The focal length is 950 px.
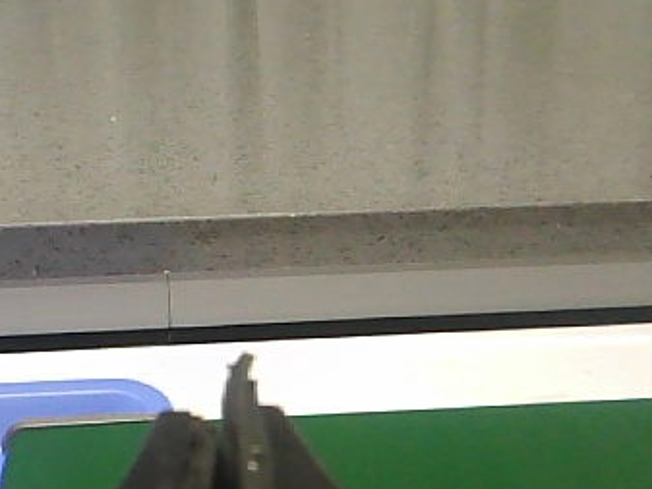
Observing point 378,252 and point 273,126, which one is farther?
point 273,126

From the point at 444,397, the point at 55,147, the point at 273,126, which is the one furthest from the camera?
the point at 273,126

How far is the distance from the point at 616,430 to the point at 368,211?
211 mm

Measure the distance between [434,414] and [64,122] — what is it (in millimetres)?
423

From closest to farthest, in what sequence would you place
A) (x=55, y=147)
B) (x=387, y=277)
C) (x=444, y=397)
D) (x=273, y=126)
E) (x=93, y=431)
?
(x=93, y=431)
(x=444, y=397)
(x=387, y=277)
(x=55, y=147)
(x=273, y=126)

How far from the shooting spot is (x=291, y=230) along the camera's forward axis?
0.603 metres

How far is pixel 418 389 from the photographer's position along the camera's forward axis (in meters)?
0.599

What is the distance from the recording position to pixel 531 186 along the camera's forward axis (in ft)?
2.111

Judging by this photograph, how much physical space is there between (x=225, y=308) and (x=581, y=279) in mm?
238

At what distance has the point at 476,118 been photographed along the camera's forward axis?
0.767m

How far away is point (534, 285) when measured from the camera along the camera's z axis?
0.655 m

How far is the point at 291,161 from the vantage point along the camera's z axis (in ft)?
2.226

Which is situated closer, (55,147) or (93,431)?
(93,431)

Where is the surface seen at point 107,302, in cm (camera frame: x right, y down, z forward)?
(-14.3, 3.8, 61.2)

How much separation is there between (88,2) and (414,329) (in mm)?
676

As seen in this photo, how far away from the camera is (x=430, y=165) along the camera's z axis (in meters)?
0.675

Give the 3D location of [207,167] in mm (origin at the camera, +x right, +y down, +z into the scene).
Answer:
(-83, -55, 667)

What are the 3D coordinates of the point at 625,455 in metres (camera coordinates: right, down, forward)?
(0.132, 0.094, 0.441)

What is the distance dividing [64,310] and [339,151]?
0.757ft

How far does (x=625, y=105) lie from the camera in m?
0.791

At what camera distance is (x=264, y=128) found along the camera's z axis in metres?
0.740

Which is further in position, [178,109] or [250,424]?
[178,109]

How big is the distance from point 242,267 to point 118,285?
8.2cm
